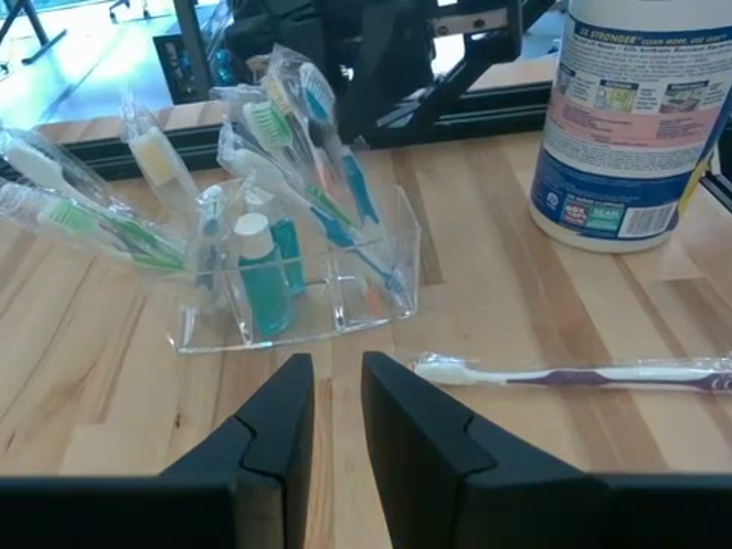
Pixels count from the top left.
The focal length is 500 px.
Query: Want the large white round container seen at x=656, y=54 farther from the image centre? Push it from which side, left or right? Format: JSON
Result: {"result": "left"}
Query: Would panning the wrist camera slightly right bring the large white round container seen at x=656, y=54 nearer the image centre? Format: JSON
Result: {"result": "yes"}
